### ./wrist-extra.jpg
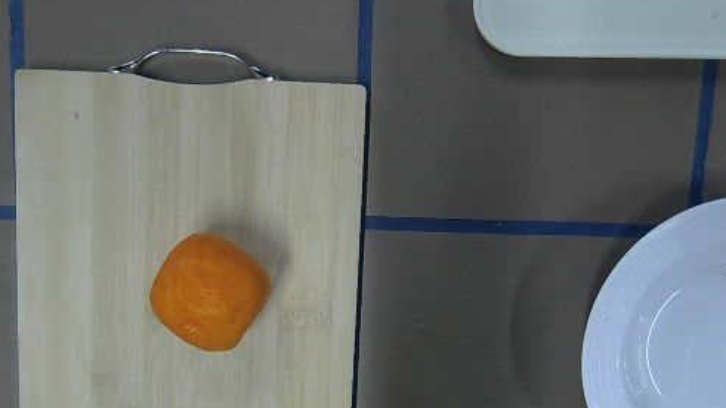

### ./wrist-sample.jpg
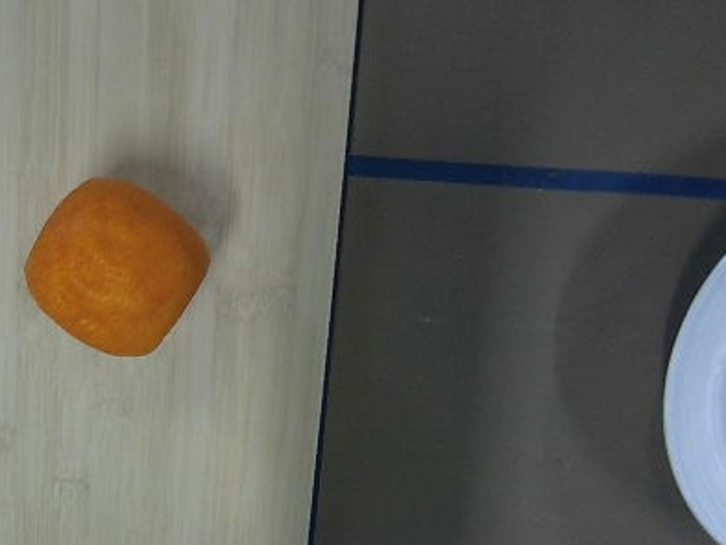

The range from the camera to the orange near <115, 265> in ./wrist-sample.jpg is 31.3 centimetres.
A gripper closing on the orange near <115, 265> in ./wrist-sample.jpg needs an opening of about 6.3 centimetres.
